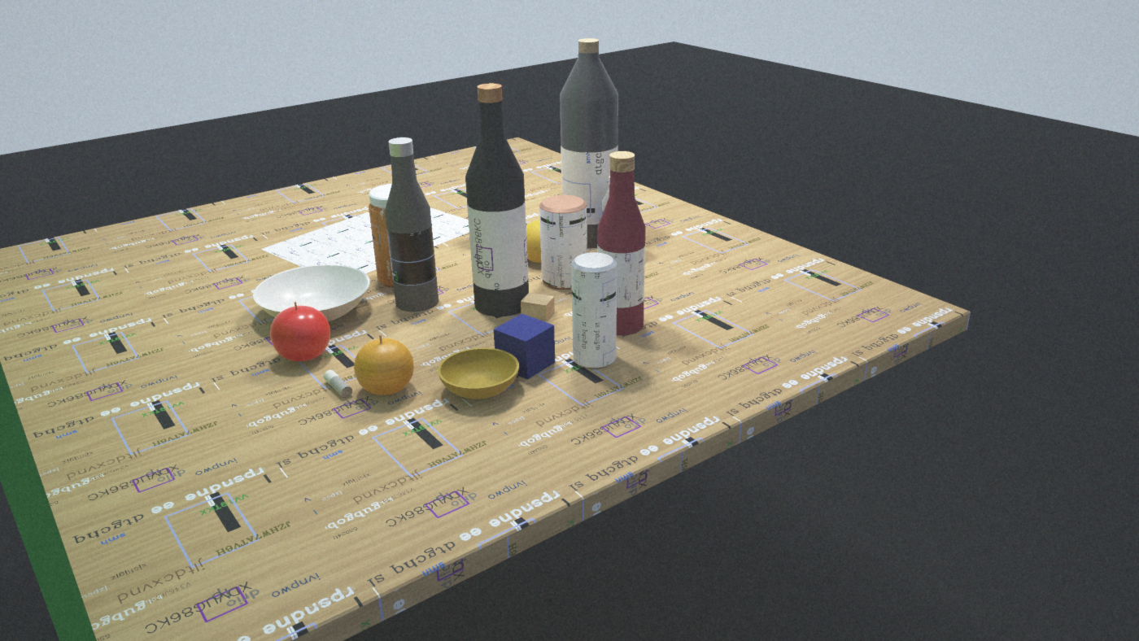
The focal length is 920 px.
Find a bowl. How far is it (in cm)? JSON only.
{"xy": [313, 289], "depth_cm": 130.4}
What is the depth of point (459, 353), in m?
1.096
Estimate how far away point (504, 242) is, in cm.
119.6
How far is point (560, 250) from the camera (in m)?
1.284
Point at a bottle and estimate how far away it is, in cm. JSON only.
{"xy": [496, 214], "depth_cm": 117.6}
